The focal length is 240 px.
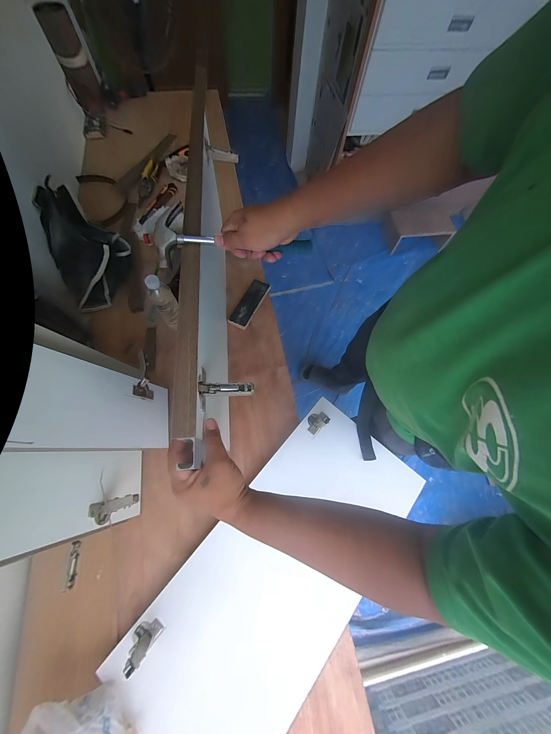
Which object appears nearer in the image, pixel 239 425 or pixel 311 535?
pixel 311 535

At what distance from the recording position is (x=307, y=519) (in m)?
0.322

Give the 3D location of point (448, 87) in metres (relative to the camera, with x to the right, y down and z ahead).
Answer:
(0.866, -1.405, 1.219)

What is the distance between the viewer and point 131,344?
2.295 ft

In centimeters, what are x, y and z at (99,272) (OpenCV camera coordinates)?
(-49.9, -26.7, 68.8)

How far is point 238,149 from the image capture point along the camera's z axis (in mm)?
1911

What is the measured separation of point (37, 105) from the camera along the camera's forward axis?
2.811 ft

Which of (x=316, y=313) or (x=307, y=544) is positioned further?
(x=316, y=313)

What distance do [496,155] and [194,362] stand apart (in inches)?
16.20

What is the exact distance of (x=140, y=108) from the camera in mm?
1137

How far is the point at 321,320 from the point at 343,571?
1.354 meters

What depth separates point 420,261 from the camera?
1654 mm

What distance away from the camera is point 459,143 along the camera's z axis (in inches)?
10.22

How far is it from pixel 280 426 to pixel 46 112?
54.59 inches

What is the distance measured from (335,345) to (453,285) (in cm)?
122.2

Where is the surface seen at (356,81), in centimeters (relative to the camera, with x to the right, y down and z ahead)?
(38.4, -136.0, 115.7)

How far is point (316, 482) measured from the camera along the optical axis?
1.815ft

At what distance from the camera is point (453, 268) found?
0.216m

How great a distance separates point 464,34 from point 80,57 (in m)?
1.694

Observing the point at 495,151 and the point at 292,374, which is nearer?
the point at 495,151

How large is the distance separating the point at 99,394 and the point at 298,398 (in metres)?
0.953

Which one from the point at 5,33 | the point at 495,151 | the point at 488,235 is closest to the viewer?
the point at 488,235

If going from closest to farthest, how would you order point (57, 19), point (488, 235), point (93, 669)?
1. point (488, 235)
2. point (93, 669)
3. point (57, 19)
